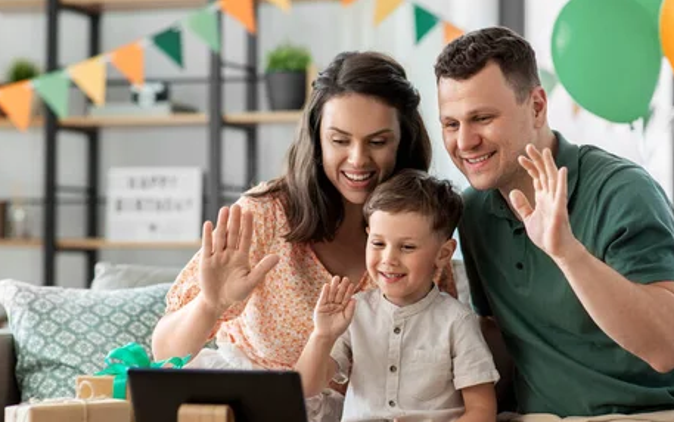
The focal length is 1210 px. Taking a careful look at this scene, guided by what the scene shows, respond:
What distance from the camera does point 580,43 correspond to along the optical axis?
3.17 m

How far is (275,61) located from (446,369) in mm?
2379

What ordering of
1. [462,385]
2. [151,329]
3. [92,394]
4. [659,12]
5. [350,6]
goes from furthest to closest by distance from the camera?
[350,6], [659,12], [151,329], [462,385], [92,394]

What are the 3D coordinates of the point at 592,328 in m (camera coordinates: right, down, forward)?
(0.44, 0.20, 2.06)

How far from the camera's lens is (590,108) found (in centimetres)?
323

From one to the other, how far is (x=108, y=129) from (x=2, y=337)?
2.26 m

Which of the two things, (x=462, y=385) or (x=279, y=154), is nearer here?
(x=462, y=385)

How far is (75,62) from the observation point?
4888 mm

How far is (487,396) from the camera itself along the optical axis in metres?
2.13

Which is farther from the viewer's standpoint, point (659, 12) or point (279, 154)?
point (279, 154)

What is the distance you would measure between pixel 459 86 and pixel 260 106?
2.58 meters

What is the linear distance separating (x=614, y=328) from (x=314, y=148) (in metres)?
0.76

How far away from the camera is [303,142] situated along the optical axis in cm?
239

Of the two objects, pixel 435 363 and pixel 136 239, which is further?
pixel 136 239

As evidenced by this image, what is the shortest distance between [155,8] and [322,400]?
2.85 metres

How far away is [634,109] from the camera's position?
319 cm

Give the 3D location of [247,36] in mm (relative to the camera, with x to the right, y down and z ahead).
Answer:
(-340, -661, 4620)

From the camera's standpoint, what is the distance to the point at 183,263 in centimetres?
476

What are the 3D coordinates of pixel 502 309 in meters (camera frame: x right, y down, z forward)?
(0.30, 0.18, 2.22)

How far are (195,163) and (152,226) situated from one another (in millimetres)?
373

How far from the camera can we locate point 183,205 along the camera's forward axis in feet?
14.7

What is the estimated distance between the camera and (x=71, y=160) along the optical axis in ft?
16.1

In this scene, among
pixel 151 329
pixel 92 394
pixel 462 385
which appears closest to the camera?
pixel 92 394
